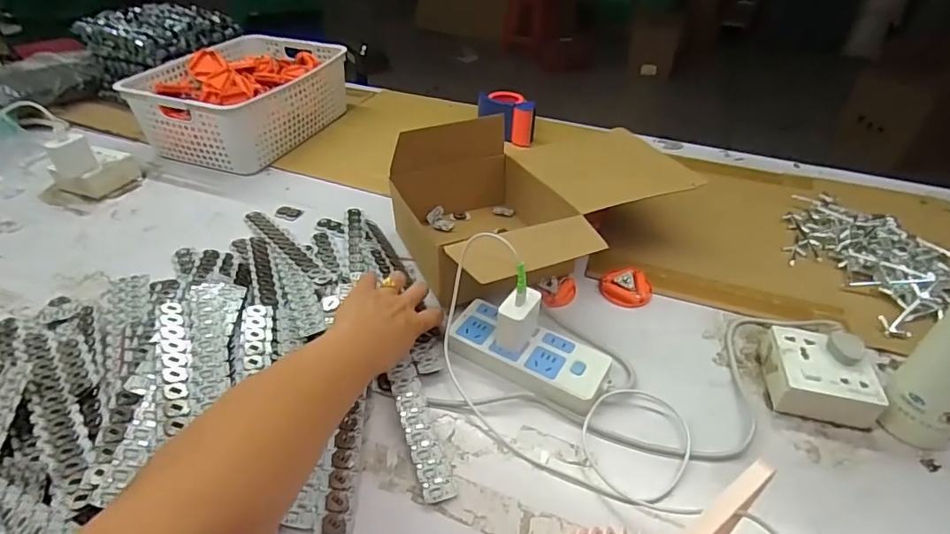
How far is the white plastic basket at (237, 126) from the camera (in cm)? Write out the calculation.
Opposite edges: (137, 122), (346, 48)
True size ≈ 42.8 cm
Size in the image = √((346 - 137)² + (122 - 48)²) = 222 px
Focal length ≈ 500 px
Depth = focal length · true size / size in the image = 500 · 42.8 / 222 = 96.4 cm
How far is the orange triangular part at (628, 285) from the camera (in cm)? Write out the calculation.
Opposite edges: (599, 287), (652, 287)
True size ≈ 6.9 cm
Size in the image = 652 - 599 = 53 px
Depth = focal length · true size / size in the image = 500 · 6.9 / 53 = 65.1 cm
